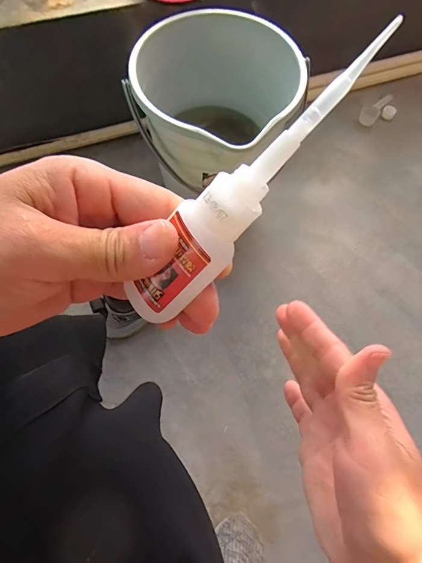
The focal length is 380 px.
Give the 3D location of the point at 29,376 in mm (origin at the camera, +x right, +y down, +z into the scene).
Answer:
(-116, 60, 240)

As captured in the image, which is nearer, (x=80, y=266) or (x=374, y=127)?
(x=80, y=266)

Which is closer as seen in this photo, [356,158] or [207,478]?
[207,478]

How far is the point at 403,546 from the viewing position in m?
0.17

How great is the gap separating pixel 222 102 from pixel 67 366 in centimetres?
71.9

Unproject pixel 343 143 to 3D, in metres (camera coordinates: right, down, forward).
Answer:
(0.328, -0.341, 0.929)

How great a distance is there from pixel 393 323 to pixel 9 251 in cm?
75.7

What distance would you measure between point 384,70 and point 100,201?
1.12 metres

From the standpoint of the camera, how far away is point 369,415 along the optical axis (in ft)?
0.60

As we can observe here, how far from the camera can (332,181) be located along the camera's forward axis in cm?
88.3

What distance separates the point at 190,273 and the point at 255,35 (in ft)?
2.52

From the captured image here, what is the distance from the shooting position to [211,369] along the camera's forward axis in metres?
0.69

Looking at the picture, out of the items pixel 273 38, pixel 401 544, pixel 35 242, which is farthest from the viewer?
pixel 273 38

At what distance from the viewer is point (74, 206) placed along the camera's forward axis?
0.15 metres

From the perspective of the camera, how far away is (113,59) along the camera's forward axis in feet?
2.42

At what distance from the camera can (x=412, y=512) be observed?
0.559ft

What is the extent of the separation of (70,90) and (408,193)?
77.5 cm

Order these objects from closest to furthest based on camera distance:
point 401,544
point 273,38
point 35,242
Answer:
1. point 35,242
2. point 401,544
3. point 273,38

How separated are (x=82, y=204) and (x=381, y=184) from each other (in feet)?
2.93

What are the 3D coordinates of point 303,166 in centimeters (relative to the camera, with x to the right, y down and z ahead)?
(21.8, -27.2, 88.8)

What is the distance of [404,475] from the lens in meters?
0.17

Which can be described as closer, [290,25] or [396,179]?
[290,25]

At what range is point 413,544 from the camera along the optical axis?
0.17m
